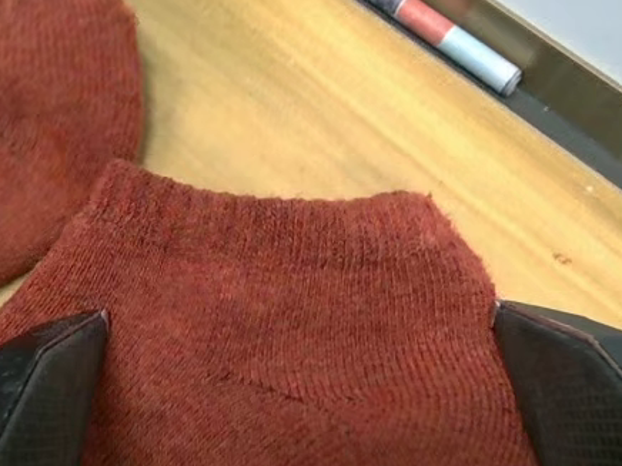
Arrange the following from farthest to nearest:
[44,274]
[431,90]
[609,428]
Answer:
[431,90], [44,274], [609,428]

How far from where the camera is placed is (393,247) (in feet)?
0.367

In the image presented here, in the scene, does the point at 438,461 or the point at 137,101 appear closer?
the point at 438,461

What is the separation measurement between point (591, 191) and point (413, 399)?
0.074m

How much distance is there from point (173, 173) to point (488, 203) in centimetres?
7.1

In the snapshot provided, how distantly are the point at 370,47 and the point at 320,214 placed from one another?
61 millimetres

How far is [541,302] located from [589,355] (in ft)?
0.146

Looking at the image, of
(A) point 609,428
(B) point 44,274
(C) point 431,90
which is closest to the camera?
(A) point 609,428

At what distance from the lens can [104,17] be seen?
13.3 cm

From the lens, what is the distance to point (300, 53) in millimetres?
148

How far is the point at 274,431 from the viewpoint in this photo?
93mm

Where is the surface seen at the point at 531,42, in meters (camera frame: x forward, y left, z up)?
(0.931, -0.344, 0.299)

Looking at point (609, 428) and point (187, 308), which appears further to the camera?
point (187, 308)

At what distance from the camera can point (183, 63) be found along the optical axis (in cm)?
14.0

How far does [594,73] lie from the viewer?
0.904m

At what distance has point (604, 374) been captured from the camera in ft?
0.242

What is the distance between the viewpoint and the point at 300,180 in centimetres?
12.8

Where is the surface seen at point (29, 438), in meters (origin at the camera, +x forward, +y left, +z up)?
(0.064, 0.034, -0.025)

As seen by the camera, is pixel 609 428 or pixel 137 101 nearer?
pixel 609 428

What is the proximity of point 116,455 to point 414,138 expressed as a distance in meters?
0.097

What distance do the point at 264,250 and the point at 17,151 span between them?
0.186 feet

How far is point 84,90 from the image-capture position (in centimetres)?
12.4

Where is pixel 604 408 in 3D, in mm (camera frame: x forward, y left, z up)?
(73, -37, -22)
